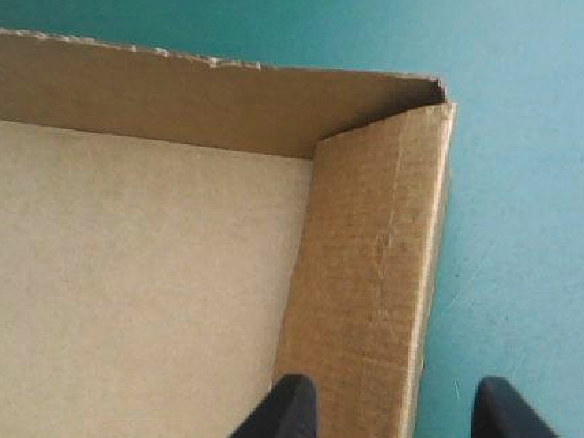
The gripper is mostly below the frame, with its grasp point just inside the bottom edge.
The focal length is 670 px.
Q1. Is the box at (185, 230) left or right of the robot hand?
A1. left

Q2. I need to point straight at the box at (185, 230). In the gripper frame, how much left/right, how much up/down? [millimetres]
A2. left by 97 millimetres / down by 33 millimetres

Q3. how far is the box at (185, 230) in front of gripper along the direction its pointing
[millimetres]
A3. 201 millimetres

